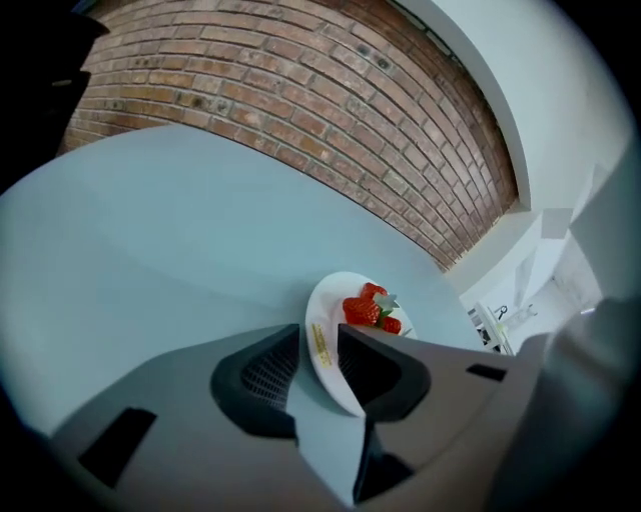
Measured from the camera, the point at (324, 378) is 3.7 in away.
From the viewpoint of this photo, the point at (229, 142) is 13.8 in away.
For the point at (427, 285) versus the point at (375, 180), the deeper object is the point at (375, 180).
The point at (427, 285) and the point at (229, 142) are 27.1 in apart.
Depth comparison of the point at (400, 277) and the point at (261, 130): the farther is the point at (261, 130).
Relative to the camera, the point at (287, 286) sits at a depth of 5.3 in.
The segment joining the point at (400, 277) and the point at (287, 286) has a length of 9.4 in.
